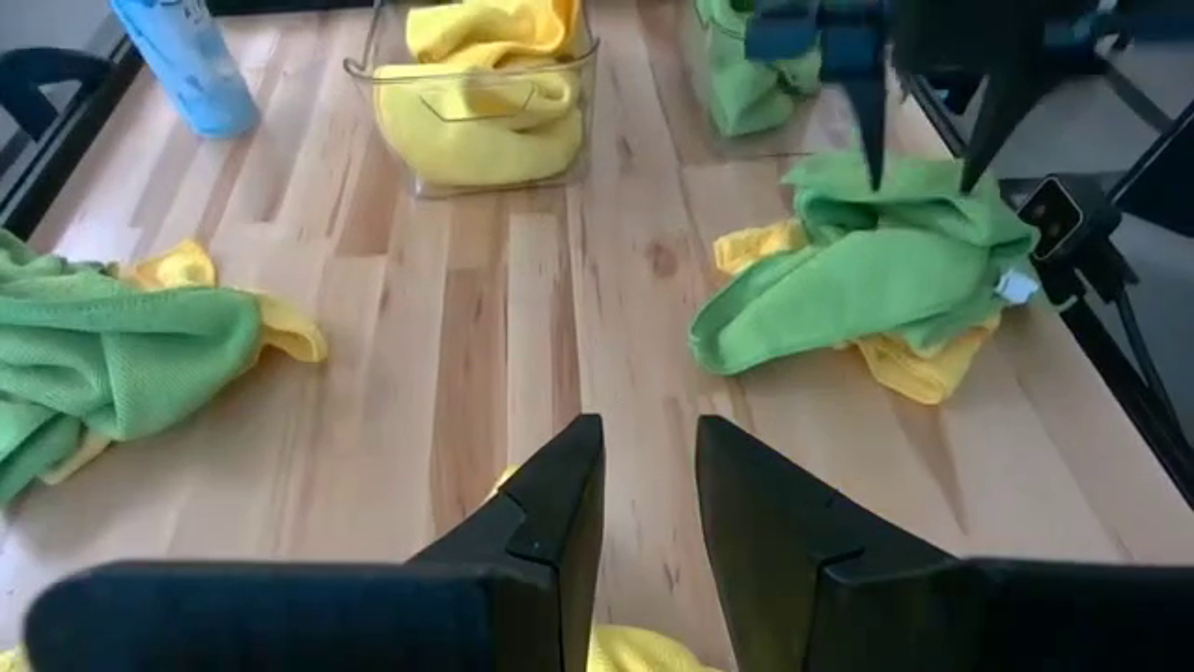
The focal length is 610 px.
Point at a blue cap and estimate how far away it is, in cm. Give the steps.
Position in the image: (187, 68)
Endpoints: (158, 79), (223, 38)
Apparent span = √((223 − 158)² + (79 − 38)²) = 77 px
Real span ≈ 6.0 cm
Distance = focal length × real span ÷ apparent span = 610 × 6.0 ÷ 77 = 47.5 cm
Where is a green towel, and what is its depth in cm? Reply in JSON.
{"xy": [868, 271], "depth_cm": 33.5}
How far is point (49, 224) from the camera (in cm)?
46.1
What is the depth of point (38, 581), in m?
0.306
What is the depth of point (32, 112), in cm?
54.7
